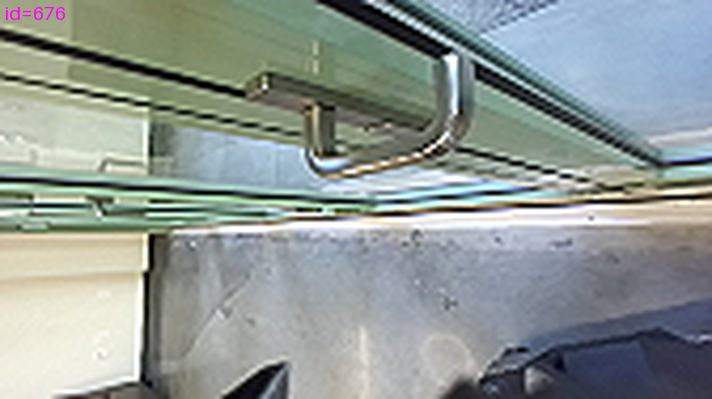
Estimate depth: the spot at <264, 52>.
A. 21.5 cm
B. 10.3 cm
A
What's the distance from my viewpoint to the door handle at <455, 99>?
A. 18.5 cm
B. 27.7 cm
A
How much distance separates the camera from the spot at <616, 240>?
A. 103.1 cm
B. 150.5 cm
A
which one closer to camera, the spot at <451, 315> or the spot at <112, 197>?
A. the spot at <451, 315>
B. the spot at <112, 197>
B
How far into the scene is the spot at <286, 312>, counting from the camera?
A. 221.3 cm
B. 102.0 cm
A
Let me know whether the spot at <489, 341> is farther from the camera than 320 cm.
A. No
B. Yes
A
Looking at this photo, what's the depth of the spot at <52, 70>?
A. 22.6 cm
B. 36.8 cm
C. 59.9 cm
A
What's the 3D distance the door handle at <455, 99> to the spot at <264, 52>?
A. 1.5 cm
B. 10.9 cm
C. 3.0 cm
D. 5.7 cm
B
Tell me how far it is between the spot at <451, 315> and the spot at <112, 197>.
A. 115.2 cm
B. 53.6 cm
A
